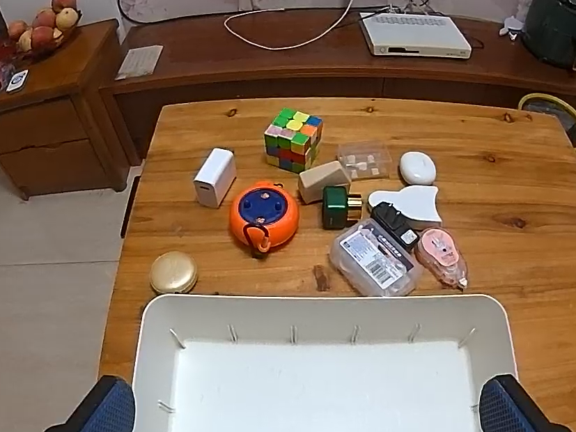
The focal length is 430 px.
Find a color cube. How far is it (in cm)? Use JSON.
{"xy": [294, 139], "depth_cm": 53.2}
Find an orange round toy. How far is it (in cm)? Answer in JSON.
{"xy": [262, 210], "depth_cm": 49.5}
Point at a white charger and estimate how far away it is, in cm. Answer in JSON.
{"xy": [214, 179], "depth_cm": 51.5}
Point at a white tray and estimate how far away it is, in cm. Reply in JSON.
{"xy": [500, 342], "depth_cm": 36.9}
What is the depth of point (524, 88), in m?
1.189
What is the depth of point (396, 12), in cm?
130.4
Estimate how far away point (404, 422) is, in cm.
40.8
